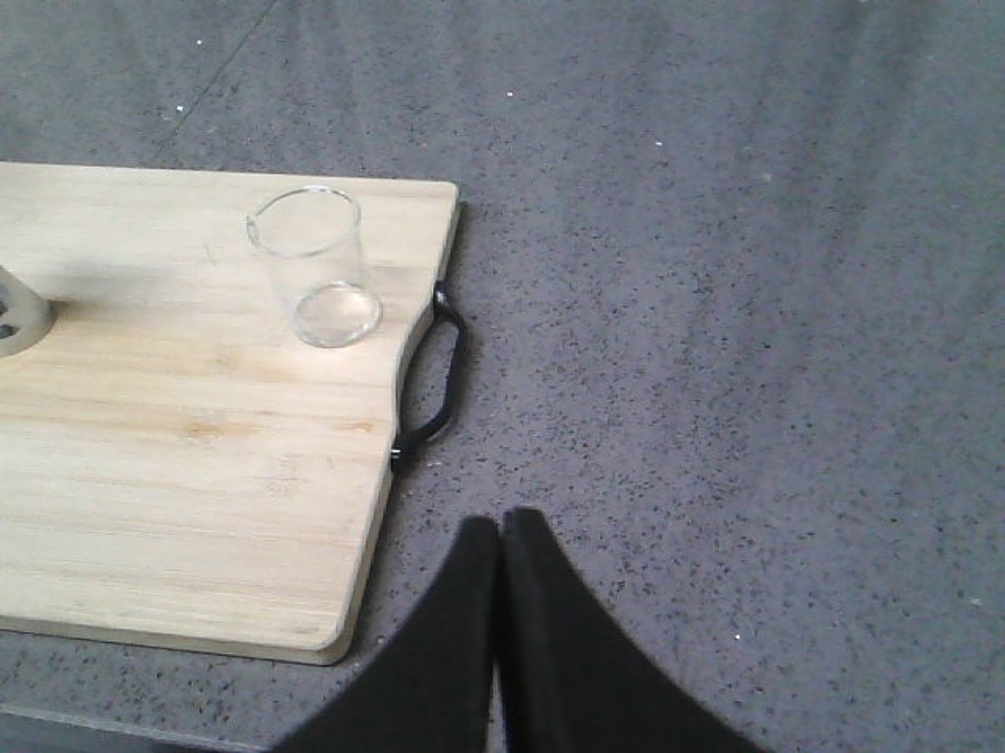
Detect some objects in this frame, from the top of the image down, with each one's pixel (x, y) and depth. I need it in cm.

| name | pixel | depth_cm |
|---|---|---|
| clear glass cup | [308, 236] | 37.1 |
| white cylindrical object | [25, 317] | 36.8 |
| wooden tray | [179, 469] | 32.0 |

